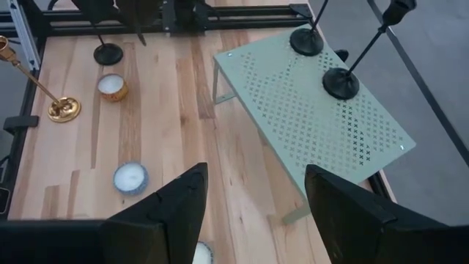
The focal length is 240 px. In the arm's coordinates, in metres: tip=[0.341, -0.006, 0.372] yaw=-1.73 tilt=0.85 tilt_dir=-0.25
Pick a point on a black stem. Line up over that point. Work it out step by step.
Black stem: at (382, 29)
Where the gripper would land: (218, 237)
Offset right in the picture ≈ 0.205 m
Offset up in the picture ≈ 0.246 m
Picture right, in the arm's axes = (cos(yaw), sin(yaw)) = (cos(-1.73), sin(-1.73)) = (-0.159, -0.987)
Picture up, in the arm's axes = (-sin(yaw), cos(yaw)) = (0.987, -0.159)
Move = offset right × picture right + offset up × picture up = 0.205 × (-0.159, -0.987) + 0.246 × (0.987, -0.159) = (0.210, -0.241) m
Target = tip + move = (0.341, -0.006) + (0.210, -0.241) = (0.551, -0.247) m
Distance to move = √(0.210² + (-0.241)²) = 0.320 m
Lined up before moving (within 0.02 m)? 0.320 ≥ 0.02, so no
